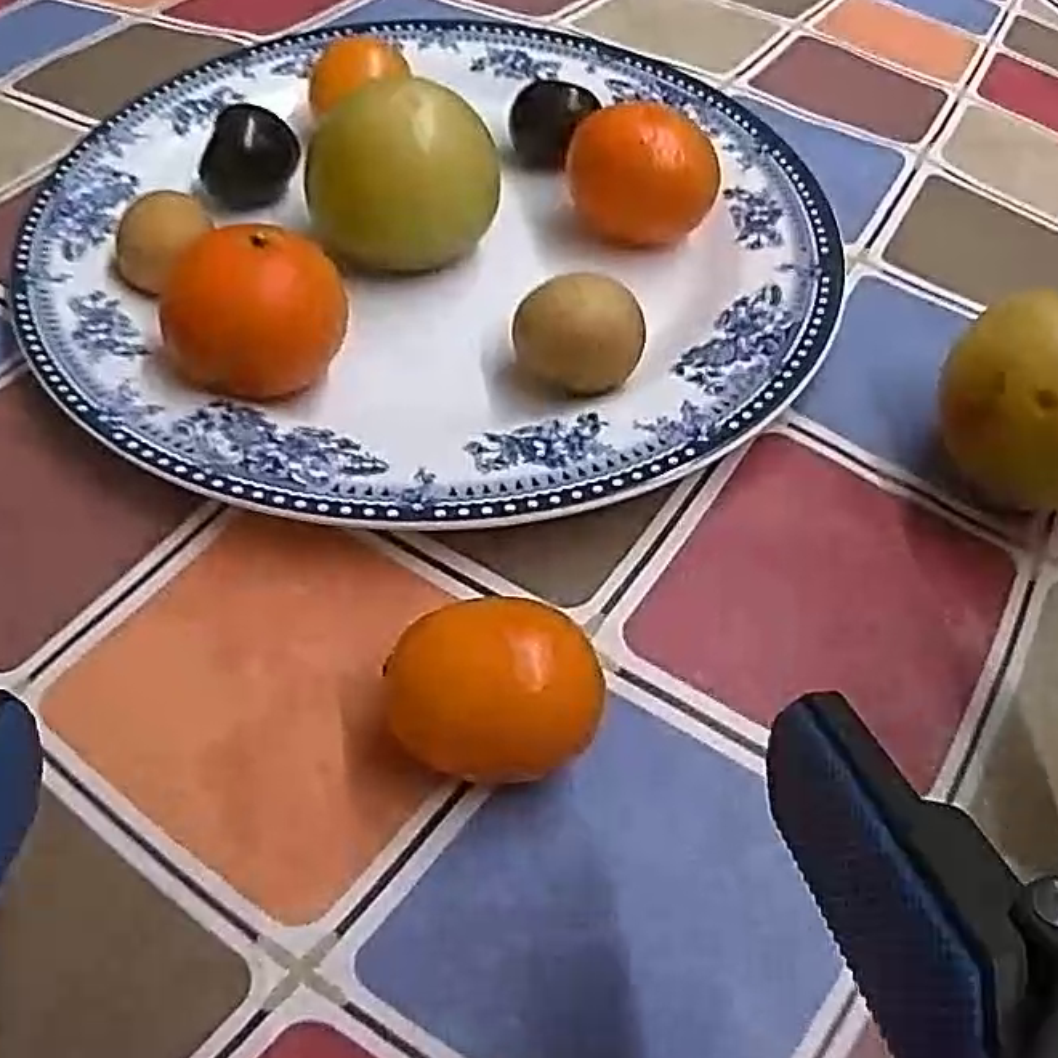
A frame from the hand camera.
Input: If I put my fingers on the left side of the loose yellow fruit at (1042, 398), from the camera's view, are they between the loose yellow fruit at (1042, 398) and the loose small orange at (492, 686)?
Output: Yes.
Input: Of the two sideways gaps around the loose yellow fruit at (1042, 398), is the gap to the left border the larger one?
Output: Yes.
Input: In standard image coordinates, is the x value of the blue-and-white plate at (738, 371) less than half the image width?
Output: No.
